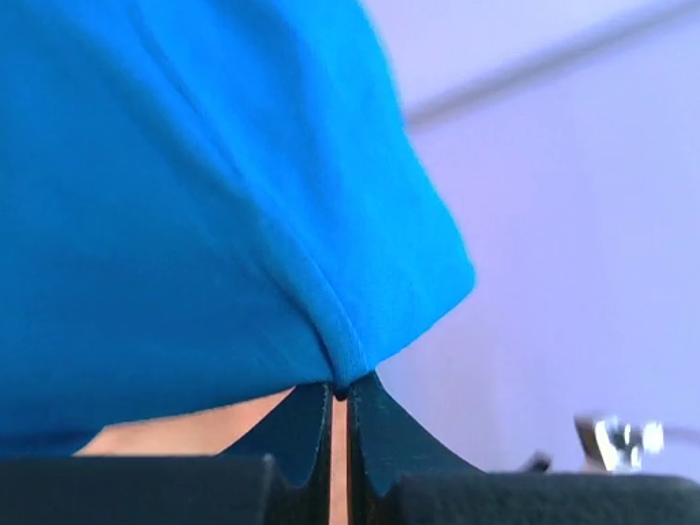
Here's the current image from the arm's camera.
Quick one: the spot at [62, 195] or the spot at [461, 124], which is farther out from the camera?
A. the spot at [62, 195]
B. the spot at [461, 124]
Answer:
B. the spot at [461, 124]
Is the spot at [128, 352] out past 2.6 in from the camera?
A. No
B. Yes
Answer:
B. Yes
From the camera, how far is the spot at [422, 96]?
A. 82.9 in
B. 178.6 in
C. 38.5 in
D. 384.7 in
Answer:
C. 38.5 in
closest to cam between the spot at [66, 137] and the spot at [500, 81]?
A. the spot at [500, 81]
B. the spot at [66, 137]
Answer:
B. the spot at [66, 137]
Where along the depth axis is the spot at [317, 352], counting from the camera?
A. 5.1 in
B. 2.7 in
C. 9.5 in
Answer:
A. 5.1 in
